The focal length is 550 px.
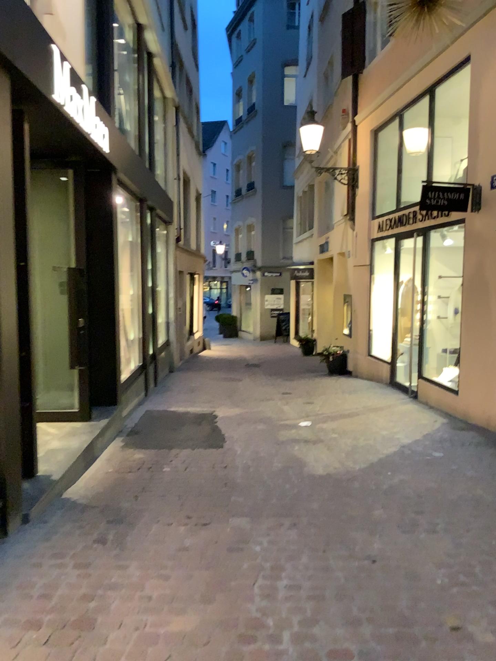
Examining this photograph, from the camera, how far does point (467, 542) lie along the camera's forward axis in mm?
3174

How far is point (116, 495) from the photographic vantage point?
398cm

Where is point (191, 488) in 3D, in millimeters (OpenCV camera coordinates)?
(-425, 1256, 4199)

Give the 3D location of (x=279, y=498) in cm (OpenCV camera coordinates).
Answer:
(23, 127, 399)

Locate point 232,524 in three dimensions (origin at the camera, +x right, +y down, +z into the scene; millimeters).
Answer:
(-91, 1267, 3475)

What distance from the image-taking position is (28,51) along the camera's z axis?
3.23m

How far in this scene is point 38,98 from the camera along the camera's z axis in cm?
357

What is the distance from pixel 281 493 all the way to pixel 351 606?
1.62 meters

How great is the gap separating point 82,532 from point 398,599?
183 centimetres

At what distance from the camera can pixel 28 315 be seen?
11.0ft

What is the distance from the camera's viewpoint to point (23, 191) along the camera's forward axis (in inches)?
128

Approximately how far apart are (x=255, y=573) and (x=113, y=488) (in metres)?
1.71

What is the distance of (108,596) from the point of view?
2.55 meters

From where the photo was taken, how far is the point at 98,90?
4.80 m

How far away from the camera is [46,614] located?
2408 millimetres

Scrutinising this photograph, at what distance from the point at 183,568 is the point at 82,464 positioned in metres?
1.99
